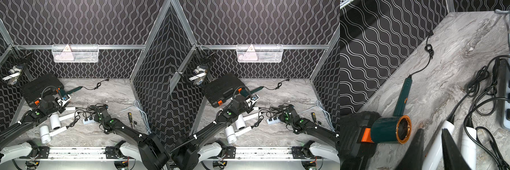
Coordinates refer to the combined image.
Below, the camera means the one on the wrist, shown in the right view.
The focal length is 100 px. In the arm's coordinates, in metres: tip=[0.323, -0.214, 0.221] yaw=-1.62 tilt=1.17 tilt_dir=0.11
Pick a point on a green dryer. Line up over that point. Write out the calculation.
Green dryer: pixel (387, 131)
Spot straight below the gripper: (460, 150)
Offset right in the picture ≈ -0.187 m
Offset up in the picture ≈ 0.043 m
Picture right, in the arm's axes = (cos(yaw), sin(yaw)) = (cos(-1.62), sin(-1.62)) = (-0.049, -0.999)
Picture up, in the arm's axes = (-sin(yaw), cos(yaw)) = (0.999, -0.049)
Move = offset right × picture right + offset up × picture up = -0.187 × (-0.049, -0.999) + 0.043 × (0.999, -0.049) = (0.052, 0.185) m
New position = tip + move = (0.323, -0.214) + (0.052, 0.185) = (0.375, -0.029) m
Distance to move = √(0.052² + 0.185²) = 0.192 m
Lined up already (within 0.02 m)? 0.192 ≥ 0.02, so no
